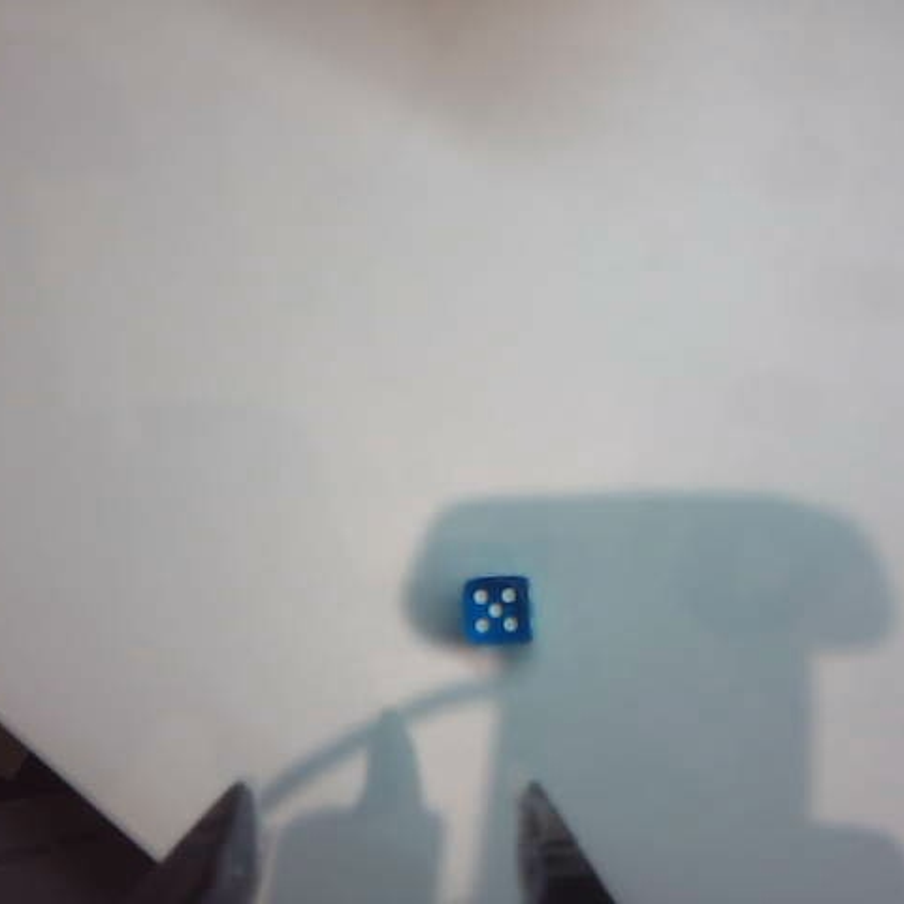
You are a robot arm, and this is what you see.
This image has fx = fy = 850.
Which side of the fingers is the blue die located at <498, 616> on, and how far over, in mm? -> 13 mm to the right.
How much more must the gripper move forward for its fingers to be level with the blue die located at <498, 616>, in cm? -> ~4.8 cm.
